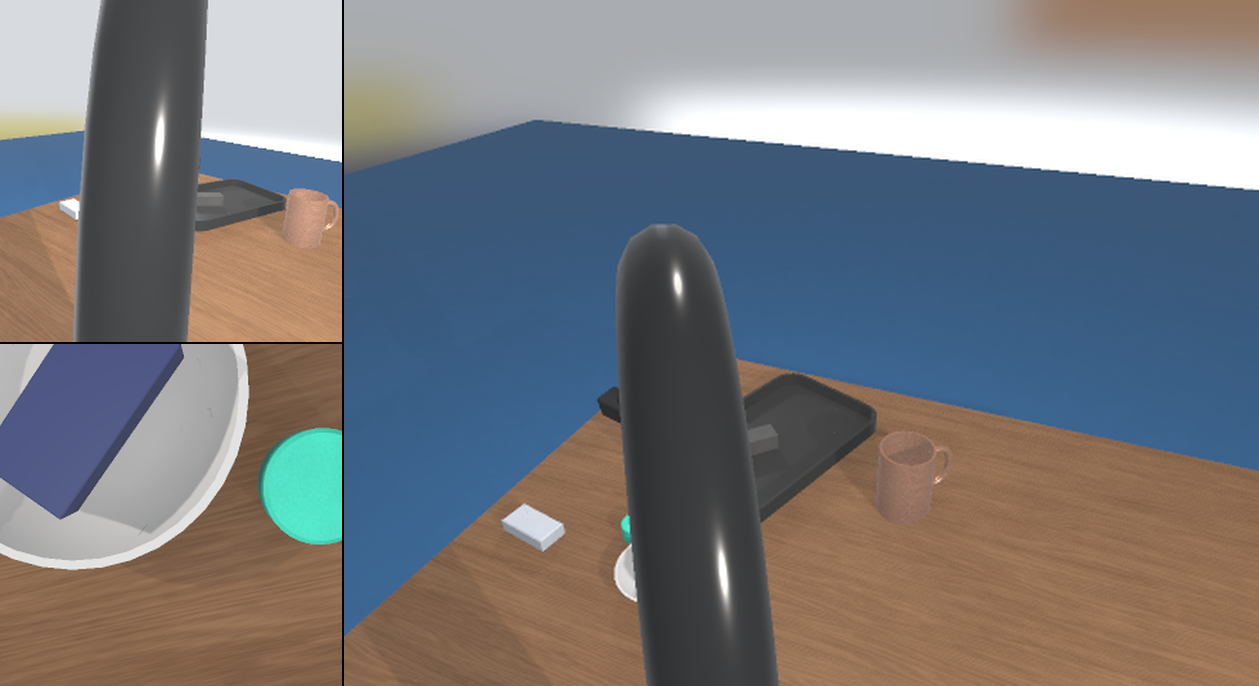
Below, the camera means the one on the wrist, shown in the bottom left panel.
Operator: How far does the cylinder seen at <319, 486> lie from the point of view of this shot? In inches, please. Just the number.
Robot: 7.1
Operator: Can you tell how far the block seen at <83, 403> is from the camera? In inches, please. Just the number.
Robot: 6.8
Operator: Tell me the distance between the camera and the point at <152, 436>. In inches, please. Just the number.
Robot: 7.9
